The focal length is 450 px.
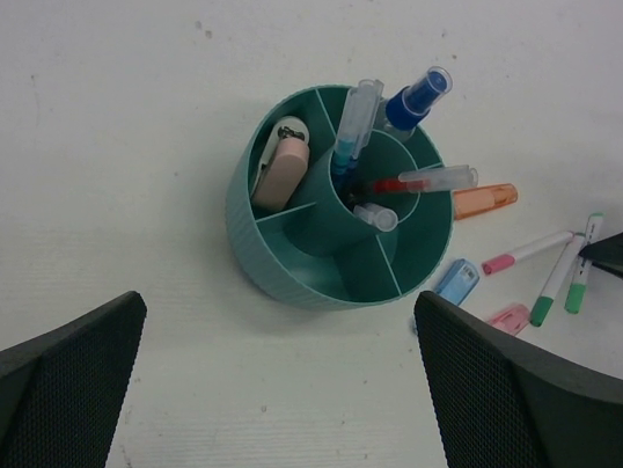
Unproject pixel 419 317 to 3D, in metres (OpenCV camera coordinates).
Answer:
(0.034, 0.027, 0.144)

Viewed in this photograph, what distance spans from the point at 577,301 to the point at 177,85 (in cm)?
43.1

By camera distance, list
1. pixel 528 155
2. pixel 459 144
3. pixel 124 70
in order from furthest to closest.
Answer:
1. pixel 528 155
2. pixel 459 144
3. pixel 124 70

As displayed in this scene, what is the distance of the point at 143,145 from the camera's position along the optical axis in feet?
1.130

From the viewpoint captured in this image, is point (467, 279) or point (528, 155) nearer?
point (467, 279)

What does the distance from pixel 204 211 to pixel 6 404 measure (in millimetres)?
278

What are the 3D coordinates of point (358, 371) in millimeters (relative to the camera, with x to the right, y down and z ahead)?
(38, 111, 364)

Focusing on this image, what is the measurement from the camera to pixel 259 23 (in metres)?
0.409

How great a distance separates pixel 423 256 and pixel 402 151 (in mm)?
79

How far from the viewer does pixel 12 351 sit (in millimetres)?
92

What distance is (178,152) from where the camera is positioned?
1.159ft

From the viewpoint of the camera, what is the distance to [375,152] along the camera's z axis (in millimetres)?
288

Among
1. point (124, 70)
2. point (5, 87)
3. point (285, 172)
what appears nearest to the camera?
point (285, 172)

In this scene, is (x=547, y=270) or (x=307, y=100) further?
(x=547, y=270)

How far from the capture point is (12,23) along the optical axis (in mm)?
331

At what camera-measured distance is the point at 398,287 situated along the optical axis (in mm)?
306

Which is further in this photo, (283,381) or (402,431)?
(402,431)

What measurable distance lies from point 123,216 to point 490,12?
463 mm

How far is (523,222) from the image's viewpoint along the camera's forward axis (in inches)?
18.32

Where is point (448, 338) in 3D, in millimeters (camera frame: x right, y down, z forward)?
(36, 27, 118)

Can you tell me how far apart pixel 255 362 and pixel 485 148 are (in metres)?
0.318

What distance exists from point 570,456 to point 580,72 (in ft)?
2.014

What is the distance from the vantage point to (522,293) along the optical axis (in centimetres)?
44.3
